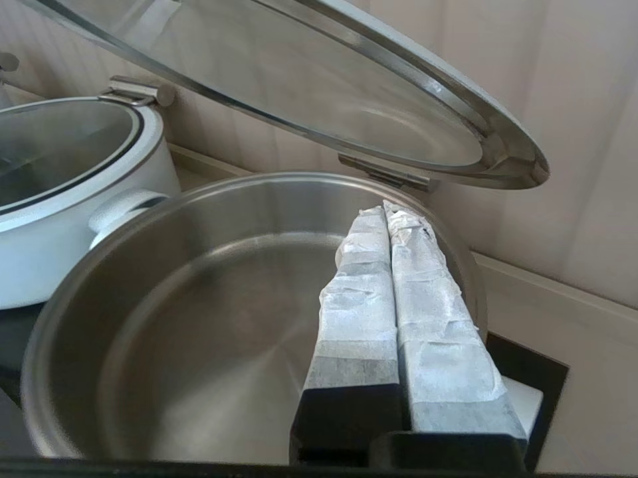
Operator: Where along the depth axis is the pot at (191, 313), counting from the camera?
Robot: Approx. 0.416 m
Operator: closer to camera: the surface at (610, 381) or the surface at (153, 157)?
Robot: The surface at (610, 381)
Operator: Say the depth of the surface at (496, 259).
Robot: Approx. 0.447 m
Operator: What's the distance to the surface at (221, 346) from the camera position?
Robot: Approx. 0.389 m
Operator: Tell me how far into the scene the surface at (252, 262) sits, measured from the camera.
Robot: Approx. 0.448 m
